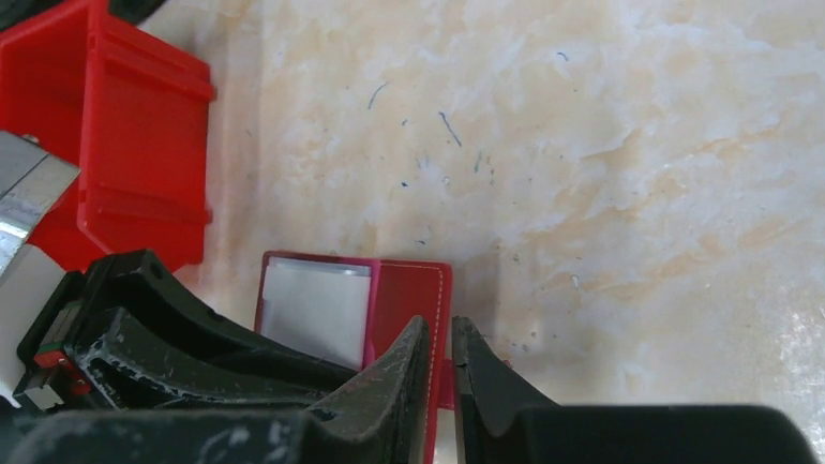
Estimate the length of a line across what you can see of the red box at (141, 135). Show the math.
Physical size ≈ 11.8 cm
Edges: (31, 135), (206, 135)
Size in pixels = 206 - 31 = 175 px
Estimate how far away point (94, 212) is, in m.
0.252
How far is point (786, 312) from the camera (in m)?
0.178
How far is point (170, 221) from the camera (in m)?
0.294
